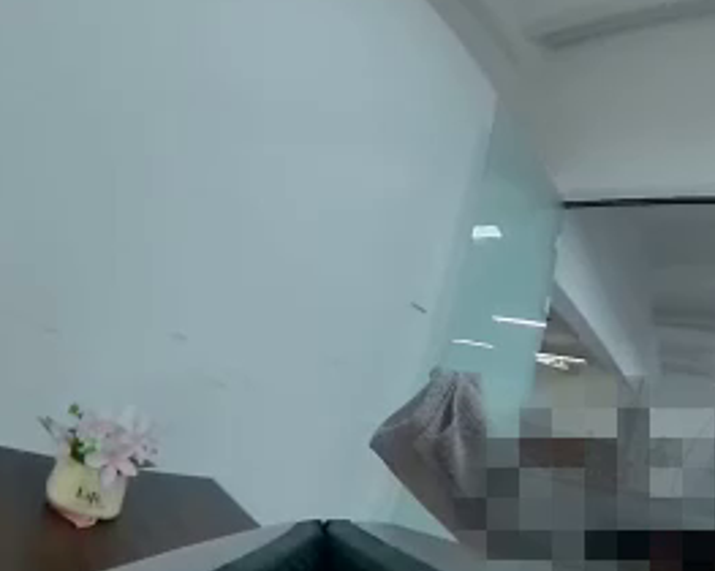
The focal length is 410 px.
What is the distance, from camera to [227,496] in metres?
0.845

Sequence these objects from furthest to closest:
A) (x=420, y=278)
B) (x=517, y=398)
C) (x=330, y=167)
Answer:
(x=517, y=398) → (x=420, y=278) → (x=330, y=167)

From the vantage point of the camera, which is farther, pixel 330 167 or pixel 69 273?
pixel 330 167

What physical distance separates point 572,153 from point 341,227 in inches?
72.88

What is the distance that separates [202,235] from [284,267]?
9.60 inches

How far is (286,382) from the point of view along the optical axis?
1089 mm

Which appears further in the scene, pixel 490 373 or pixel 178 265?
pixel 490 373

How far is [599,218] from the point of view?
7.530ft

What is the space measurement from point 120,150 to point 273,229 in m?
0.420

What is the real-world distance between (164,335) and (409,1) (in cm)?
152.5

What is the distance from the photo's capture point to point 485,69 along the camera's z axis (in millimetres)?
1892

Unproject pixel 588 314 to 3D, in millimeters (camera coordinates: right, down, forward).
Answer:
(1624, 176, 2712)

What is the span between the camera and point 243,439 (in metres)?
0.991

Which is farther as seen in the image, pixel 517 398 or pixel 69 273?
pixel 517 398

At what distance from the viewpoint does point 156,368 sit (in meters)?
0.845

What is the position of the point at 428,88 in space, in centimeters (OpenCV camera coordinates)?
(27.9, -77.0, 154.3)

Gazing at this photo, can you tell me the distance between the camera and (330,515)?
1.181 meters

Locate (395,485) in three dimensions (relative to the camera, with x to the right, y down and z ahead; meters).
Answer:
(0.143, 0.706, 1.355)

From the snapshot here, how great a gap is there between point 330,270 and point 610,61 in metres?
2.488

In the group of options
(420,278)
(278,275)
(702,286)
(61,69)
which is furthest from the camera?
(702,286)

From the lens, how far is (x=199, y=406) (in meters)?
0.915

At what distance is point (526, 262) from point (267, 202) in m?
1.454

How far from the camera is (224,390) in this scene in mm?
962
